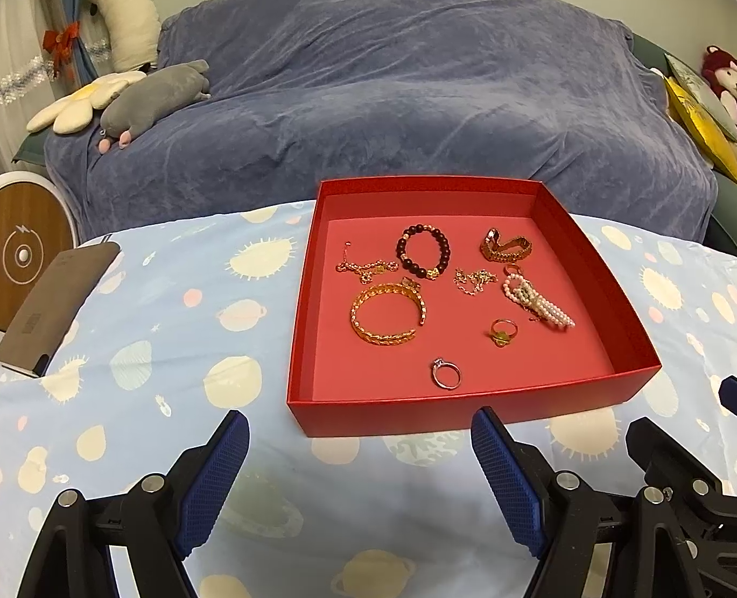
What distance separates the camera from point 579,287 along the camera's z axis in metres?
0.26

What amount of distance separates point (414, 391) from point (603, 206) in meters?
0.85

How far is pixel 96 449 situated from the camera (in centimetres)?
17.5

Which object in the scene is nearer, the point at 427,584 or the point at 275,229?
the point at 427,584

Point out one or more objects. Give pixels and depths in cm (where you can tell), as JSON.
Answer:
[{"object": "silver ring", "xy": [446, 374]}, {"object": "blue blanket", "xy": [414, 89], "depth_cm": 77.1}, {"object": "shallow red tray", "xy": [468, 415]}, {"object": "gold ring", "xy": [503, 331]}, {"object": "dark beaded bracelet", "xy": [423, 250]}, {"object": "grey plush toy", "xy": [155, 94], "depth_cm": 76.3}]

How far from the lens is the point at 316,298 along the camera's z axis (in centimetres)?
25.6

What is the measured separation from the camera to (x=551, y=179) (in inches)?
27.91

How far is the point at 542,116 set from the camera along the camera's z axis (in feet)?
2.29

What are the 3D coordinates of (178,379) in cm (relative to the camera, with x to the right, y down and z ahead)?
(-14.6, 6.0, 22.1)

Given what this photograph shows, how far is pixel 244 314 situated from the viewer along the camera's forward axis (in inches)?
10.43

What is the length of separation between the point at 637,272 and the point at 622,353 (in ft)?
0.55

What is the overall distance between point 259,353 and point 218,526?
0.13 meters

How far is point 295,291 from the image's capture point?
28.2cm

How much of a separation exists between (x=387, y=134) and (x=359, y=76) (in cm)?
38.4

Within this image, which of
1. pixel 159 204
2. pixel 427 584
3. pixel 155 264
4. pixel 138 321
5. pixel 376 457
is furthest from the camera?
pixel 159 204

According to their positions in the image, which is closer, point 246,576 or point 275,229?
point 246,576

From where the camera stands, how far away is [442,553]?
141 mm

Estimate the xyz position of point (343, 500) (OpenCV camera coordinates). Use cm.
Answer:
(-1.4, 11.5, 16.5)
